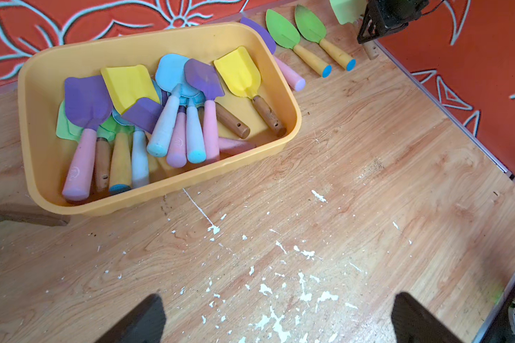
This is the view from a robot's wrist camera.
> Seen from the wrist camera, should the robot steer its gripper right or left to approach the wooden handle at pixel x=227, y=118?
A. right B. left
B
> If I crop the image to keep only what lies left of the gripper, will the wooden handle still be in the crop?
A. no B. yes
B
